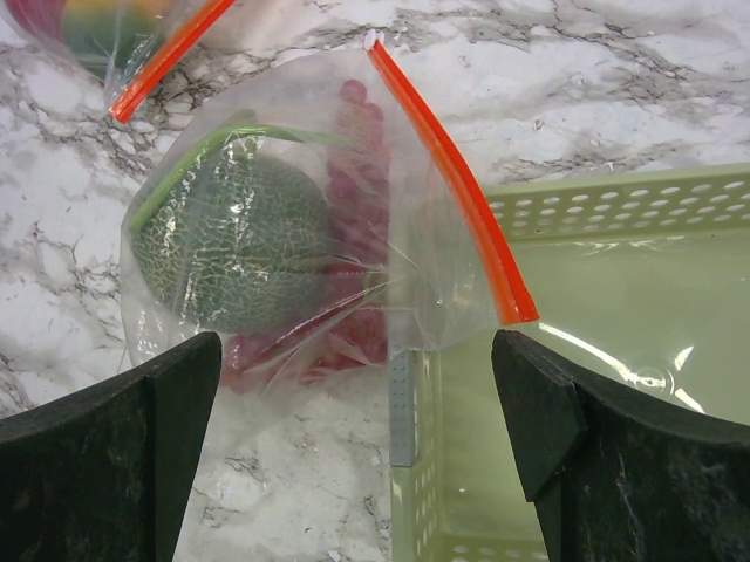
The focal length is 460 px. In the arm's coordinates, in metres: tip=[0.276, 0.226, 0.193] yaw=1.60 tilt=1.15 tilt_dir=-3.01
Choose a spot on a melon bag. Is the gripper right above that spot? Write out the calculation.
Melon bag: at (293, 223)
Going straight down, the gripper lands at: (403, 363)
Error right in the image ≈ -0.044 m
Error up in the image ≈ 0.064 m
Image right, in the arm's axes = (cos(yaw), sin(yaw)) = (cos(1.60), sin(1.60)) = (-0.029, 1.000)
Image up, in the arm's axes = (-sin(yaw), cos(yaw)) = (-1.000, -0.029)
Move = error right × image right + error up × image up = -0.044 × (-0.029, 1.000) + 0.064 × (-1.000, -0.029) = (-0.063, -0.046) m
Goal = tip + move = (0.276, 0.226) + (-0.063, -0.046) = (0.213, 0.180) m
Length of the move = √((-0.063)² + (-0.046)²) = 0.078 m
Lined up (within 0.02 m)? 0.078 ≥ 0.02, so no
